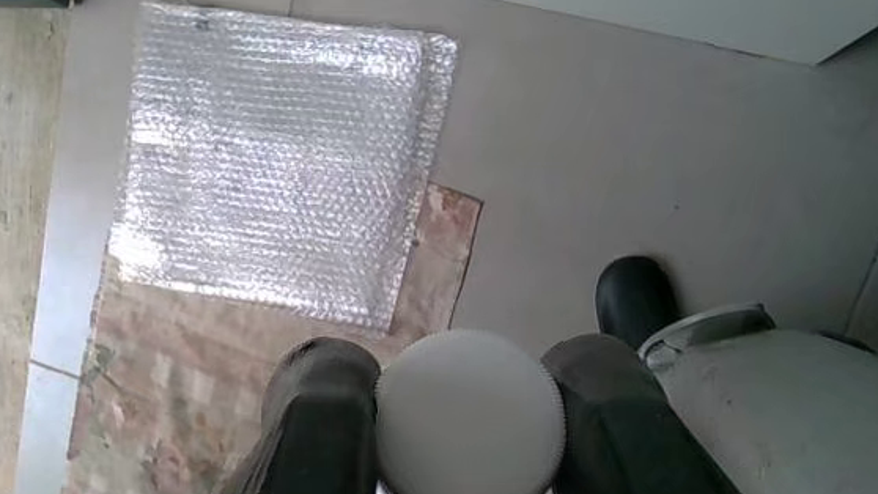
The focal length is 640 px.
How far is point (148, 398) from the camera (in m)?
0.736
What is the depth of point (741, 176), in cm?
57.3
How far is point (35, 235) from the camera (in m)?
0.779
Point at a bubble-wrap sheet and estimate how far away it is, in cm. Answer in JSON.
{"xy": [284, 136], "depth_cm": 62.8}
